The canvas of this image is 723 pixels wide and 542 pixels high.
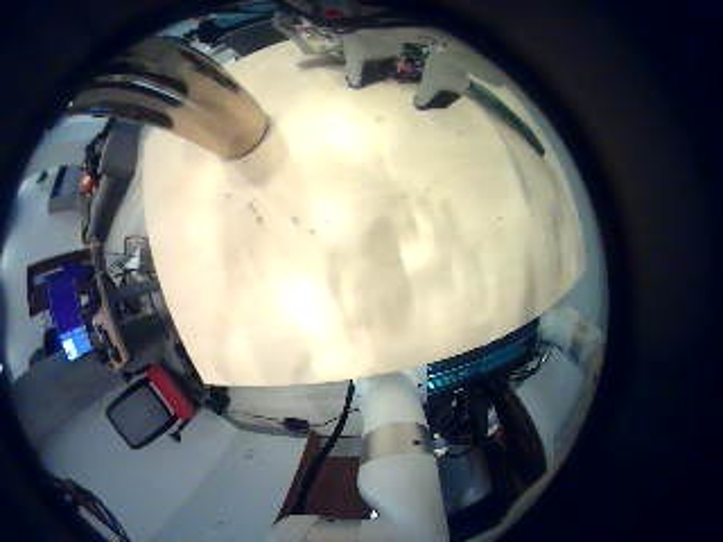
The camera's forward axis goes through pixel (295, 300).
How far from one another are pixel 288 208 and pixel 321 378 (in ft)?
0.88

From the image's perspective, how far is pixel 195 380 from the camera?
1.32m

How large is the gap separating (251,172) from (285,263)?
0.15 metres

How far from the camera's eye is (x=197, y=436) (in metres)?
1.16

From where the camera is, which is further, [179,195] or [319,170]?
[179,195]

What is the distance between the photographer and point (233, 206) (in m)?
0.23

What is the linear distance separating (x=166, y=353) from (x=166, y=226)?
1.85 metres

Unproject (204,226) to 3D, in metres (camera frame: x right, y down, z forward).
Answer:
(-0.162, -0.129, 0.257)

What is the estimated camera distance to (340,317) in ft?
0.76

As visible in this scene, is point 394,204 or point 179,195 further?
point 179,195

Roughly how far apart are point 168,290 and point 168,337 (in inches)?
61.95

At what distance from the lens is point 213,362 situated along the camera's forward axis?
338 millimetres

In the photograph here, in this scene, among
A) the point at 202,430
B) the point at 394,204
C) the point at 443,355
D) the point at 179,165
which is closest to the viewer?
the point at 394,204

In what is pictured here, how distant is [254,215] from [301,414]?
57.45 inches

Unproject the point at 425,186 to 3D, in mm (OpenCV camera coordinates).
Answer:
(161, -145, 152)

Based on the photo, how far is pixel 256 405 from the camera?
4.415 ft

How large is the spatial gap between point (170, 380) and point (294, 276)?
4.385 feet

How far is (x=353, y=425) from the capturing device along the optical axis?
1.14 meters

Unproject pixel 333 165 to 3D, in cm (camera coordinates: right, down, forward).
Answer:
(4.6, -17.5, 17.9)

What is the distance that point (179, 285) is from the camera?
31.0 centimetres

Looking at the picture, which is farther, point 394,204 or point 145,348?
point 145,348

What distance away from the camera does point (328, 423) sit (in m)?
1.18

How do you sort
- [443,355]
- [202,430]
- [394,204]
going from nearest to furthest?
[394,204] → [443,355] → [202,430]
